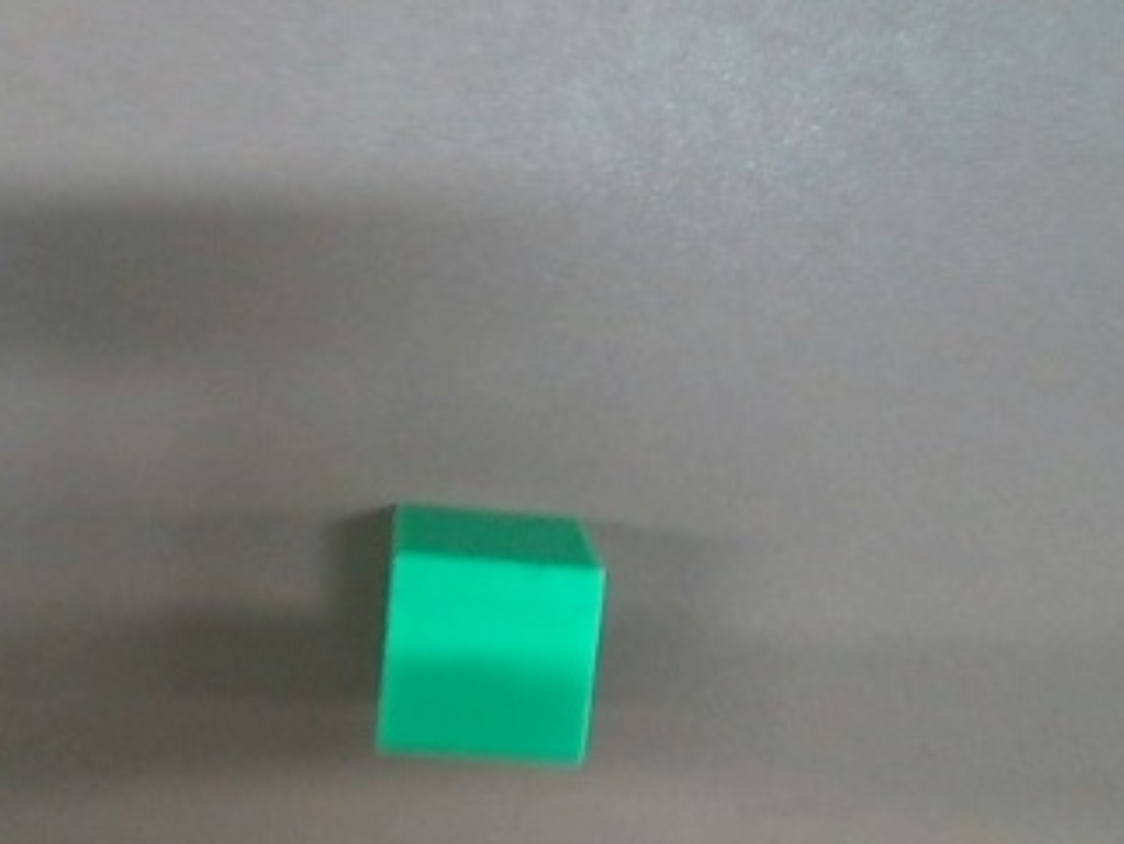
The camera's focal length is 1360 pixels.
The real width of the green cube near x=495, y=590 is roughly 3.5 cm.
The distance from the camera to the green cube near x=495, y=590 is 22.3 cm.
